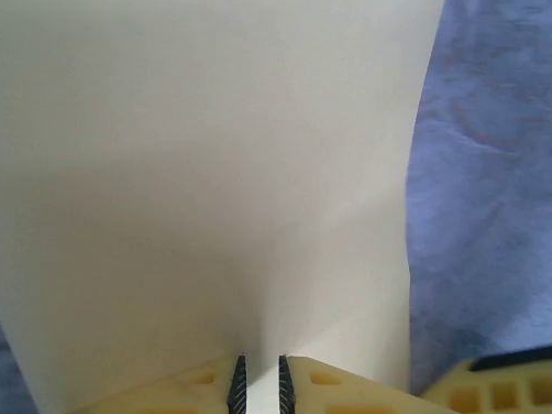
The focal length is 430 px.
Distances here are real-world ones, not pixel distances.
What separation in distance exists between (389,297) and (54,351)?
0.091 meters

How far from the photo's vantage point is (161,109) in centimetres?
7.5

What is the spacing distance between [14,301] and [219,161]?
42 mm

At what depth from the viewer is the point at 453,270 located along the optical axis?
0.145m

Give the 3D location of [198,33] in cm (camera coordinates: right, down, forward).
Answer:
(-1.4, -3.1, 7.7)

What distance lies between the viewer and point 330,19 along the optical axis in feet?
0.308

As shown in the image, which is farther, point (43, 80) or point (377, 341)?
point (377, 341)

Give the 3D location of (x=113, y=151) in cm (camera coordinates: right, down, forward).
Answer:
(-2.7, -0.9, 7.1)

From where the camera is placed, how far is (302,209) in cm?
9.9

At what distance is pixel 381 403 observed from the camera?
68 mm

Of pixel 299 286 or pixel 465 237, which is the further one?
pixel 465 237

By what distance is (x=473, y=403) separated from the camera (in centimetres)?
13.6

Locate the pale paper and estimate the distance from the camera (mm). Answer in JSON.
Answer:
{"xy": [186, 173], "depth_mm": 79}

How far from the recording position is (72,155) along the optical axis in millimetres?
67

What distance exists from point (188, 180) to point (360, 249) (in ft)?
0.177

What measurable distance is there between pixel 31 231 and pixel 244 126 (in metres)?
0.043

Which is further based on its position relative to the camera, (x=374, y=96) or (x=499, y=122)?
(x=499, y=122)

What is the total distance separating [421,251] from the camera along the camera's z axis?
0.430 ft
